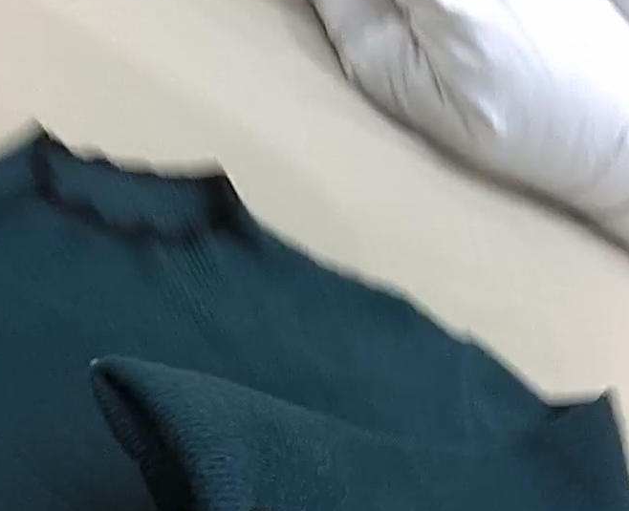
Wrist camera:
(1) Which of pixel (528,324) and pixel (413,308) is the camera farther from?
Solution: Pixel (528,324) is the more distant one.
(2) How far back from the lens is pixel (393,420)?
Solution: It's roughly 10 inches from the lens.
(3) How far does pixel (598,362) lie from the point of view of this shot?
Solution: 18 inches, roughly.
(4) What depth does the camera see pixel (359,171) at?
Solution: The depth is 16 inches.
(5) Less than 10 inches from the camera: is that where pixel (75,281) is? Reply YES or NO.
Solution: YES.
